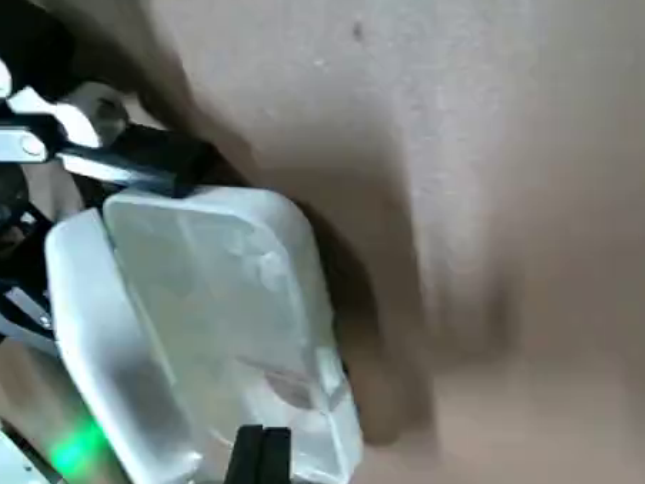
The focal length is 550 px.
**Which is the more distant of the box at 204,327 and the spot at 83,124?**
The box at 204,327

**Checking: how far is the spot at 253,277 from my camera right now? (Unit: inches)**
6 inches

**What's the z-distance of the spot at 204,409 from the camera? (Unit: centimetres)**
20 centimetres

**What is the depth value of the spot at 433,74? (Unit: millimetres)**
111 millimetres

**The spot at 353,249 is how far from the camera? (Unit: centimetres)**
15 centimetres

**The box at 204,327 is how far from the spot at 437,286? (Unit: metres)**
0.08 metres

